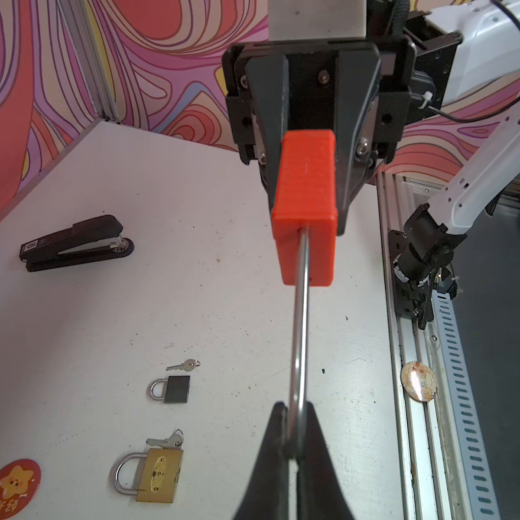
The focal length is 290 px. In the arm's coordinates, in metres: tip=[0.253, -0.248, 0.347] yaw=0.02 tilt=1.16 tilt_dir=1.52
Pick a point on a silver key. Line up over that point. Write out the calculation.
Silver key: at (170, 443)
Going straight down, the gripper lands at: (287, 423)
Offset right in the image: about -0.096 m
Offset up in the image: about 0.044 m (as if seen from straight overhead; perspective puts the point's pixel below the landing spot)
Image right, in the arm's axes = (cos(yaw), sin(yaw)) = (cos(0.02), sin(0.02)) = (1.000, 0.020)
Image up, in the arm's axes = (-sin(yaw), cos(yaw)) = (-0.020, 1.000)
Move = offset right * image right + offset up * image up = -0.096 * (1.000, 0.020) + 0.044 * (-0.020, 1.000) = (-0.097, 0.042) m
Target = tip + move = (0.253, -0.248) + (-0.097, 0.042) = (0.156, -0.206) m
Length of the move = sqrt((-0.097)^2 + 0.042^2) = 0.106 m
Lined up before the move (within 0.02 m)? 0.106 >= 0.02, so no
